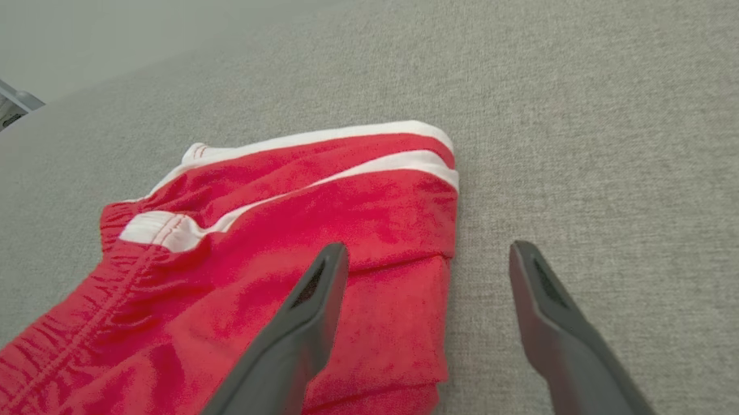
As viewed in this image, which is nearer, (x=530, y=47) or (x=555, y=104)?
(x=555, y=104)

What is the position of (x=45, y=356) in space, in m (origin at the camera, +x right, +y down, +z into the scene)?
(-0.112, 0.052, 0.148)

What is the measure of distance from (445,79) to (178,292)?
0.156 m

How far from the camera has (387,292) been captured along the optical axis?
0.125 meters

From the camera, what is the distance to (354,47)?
0.868 feet

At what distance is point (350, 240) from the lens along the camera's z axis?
136 millimetres

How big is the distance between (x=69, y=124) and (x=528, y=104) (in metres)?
0.418

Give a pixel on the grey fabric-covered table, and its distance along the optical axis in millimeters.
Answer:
(672, 97), 146 millimeters

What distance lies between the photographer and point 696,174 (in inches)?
4.97

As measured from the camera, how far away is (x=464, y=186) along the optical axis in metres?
0.164

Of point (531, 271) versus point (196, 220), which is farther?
point (196, 220)

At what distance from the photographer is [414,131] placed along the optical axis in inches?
6.05

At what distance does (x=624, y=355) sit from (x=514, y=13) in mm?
188

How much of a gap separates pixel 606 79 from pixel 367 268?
0.133 meters

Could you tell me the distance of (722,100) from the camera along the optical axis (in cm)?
13.6

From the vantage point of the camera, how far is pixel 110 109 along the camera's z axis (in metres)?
0.379

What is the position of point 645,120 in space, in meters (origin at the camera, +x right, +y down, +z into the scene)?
(0.108, -0.035, 0.145)

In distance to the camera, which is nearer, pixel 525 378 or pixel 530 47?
pixel 525 378
